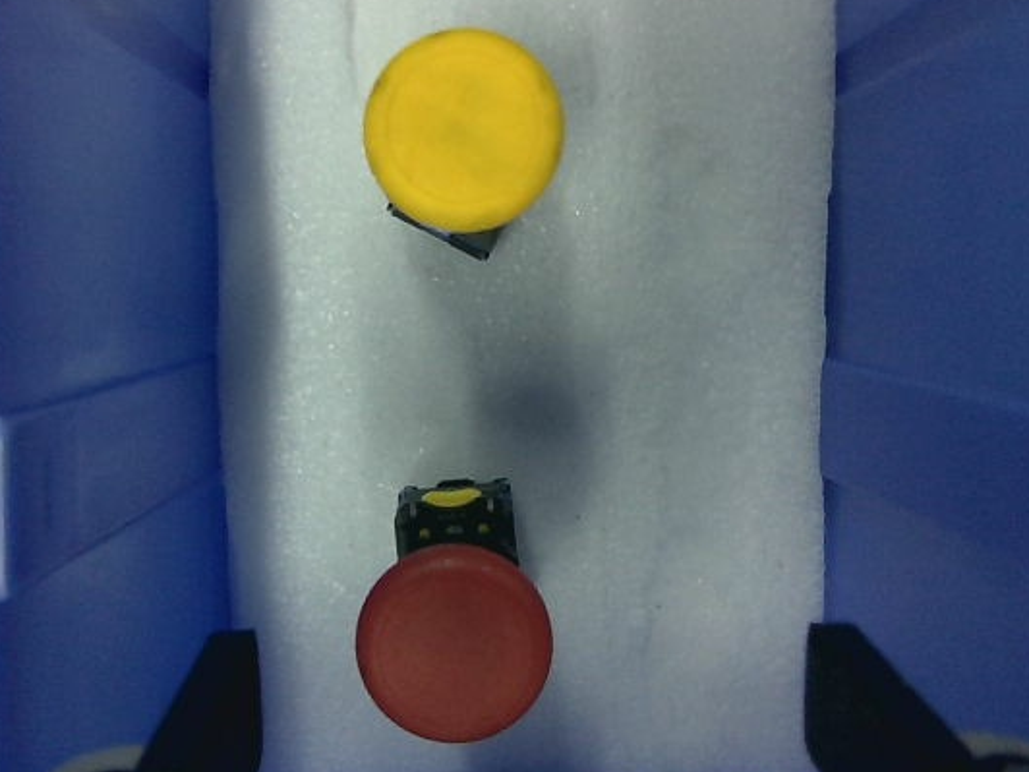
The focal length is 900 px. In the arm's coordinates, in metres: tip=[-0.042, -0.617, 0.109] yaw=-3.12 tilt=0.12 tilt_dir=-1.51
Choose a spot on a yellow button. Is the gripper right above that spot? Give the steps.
Yellow button: pixel (465, 124)
Going straight down, the gripper lands at: (521, 627)
Gap right in the picture ~ -0.009 m
Gap up in the picture ~ 0.096 m
Picture right, in the arm's axes = (cos(yaw), sin(yaw)) = (cos(-3.12), sin(-3.12)) = (-1.000, -0.022)
Picture up, in the arm's axes = (-sin(yaw), cos(yaw)) = (0.022, -1.000)
Move = gap right * picture right + gap up * picture up = -0.009 * (-1.000, -0.022) + 0.096 * (0.022, -1.000) = (0.011, -0.096) m
Target = tip + move = (-0.042, -0.617) + (0.011, -0.096) = (-0.031, -0.713) m
Distance to move = sqrt(0.011**2 + (-0.096)**2) = 0.097 m
Lined up (within 0.02 m)? 0.097 >= 0.02, so no
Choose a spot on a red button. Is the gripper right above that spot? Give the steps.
Red button: pixel (455, 643)
Going straight down, the gripper lands at: (521, 627)
Gap right in the picture ~ -0.013 m
Gap up in the picture ~ -0.003 m
Picture right, in the arm's axes = (cos(yaw), sin(yaw)) = (cos(-3.12), sin(-3.12)) = (-1.000, -0.022)
Picture up, in the arm's axes = (-sin(yaw), cos(yaw)) = (0.022, -1.000)
Move = gap right * picture right + gap up * picture up = -0.013 * (-1.000, -0.022) + (-0.003) * (0.022, -1.000) = (0.013, 0.003) m
Target = tip + move = (-0.042, -0.617) + (0.013, 0.003) = (-0.029, -0.614) m
Distance to move = sqrt(0.013**2 + 0.003**2) = 0.013 m
Lined up (within 0.02 m)? 0.013 < 0.02, so yes
